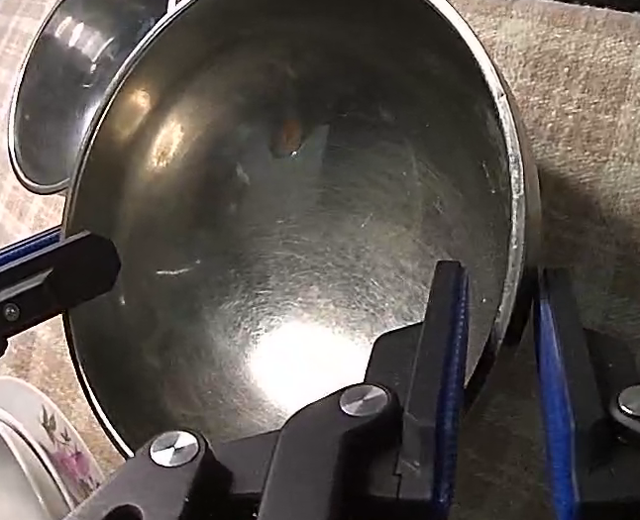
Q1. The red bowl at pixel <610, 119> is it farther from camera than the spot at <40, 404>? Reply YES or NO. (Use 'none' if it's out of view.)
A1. none

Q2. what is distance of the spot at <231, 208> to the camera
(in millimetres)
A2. approximately 193 mm

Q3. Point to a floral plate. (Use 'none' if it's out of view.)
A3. <15, 454>

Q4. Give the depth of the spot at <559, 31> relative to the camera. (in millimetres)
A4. approximately 176 mm

